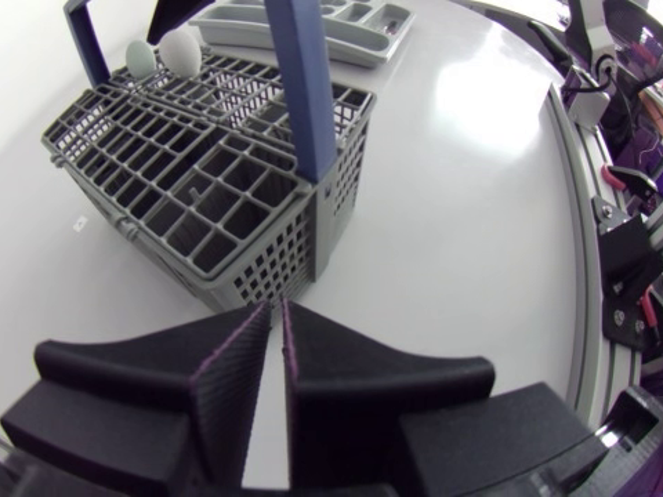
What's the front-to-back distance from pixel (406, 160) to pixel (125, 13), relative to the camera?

13.7 centimeters

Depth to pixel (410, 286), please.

24.4 centimeters

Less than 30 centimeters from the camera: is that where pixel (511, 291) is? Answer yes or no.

Yes

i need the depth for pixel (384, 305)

23.6 centimeters

